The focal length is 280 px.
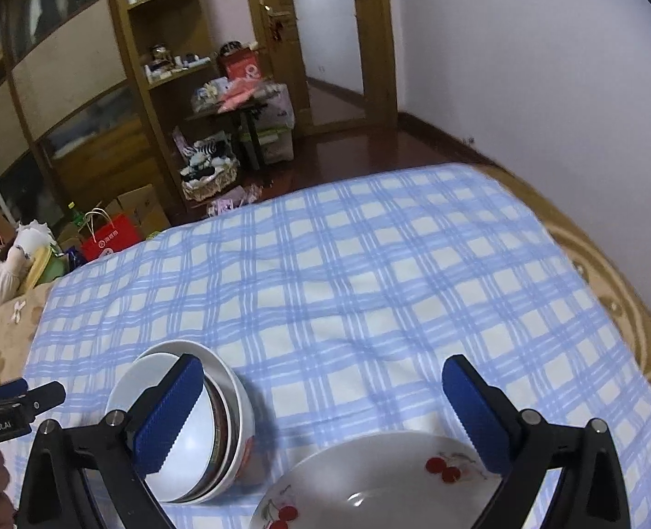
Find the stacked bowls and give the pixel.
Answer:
(195, 420)

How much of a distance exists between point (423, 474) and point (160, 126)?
1.43m

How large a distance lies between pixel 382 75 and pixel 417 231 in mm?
1880

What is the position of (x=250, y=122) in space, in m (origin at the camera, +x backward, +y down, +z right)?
(-1.139, -0.640, -0.335)

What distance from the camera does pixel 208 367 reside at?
19.8 centimetres

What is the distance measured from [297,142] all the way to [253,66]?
26.07 inches

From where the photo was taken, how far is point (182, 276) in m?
0.35

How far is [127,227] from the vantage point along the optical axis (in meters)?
0.88

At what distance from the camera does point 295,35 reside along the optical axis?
1355 mm

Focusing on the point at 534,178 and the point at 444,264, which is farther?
the point at 534,178

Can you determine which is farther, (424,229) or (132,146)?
(132,146)

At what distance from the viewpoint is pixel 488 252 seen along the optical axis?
0.30 m

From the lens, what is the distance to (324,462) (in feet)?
0.52

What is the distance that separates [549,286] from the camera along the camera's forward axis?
0.826ft

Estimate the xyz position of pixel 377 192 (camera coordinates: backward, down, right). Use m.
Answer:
(-0.414, -0.108, 0.079)

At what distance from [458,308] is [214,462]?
0.810ft

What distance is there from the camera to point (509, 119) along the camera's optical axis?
1.00 metres

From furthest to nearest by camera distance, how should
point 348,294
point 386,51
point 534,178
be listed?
point 386,51
point 534,178
point 348,294
